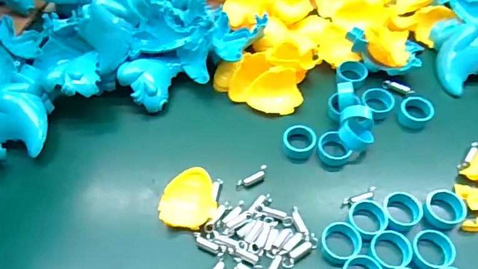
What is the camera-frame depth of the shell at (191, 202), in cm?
30.4
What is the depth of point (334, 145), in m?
0.33
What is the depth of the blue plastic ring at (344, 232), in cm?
28.6
